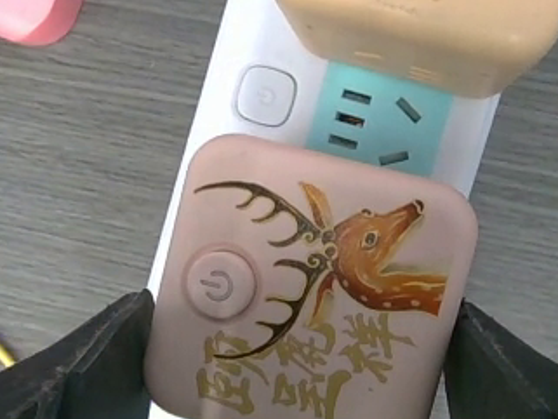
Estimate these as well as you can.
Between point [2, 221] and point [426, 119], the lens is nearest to point [426, 119].
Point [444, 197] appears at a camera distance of 12.0 centimeters.
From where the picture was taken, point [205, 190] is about 12.5 centimeters away.
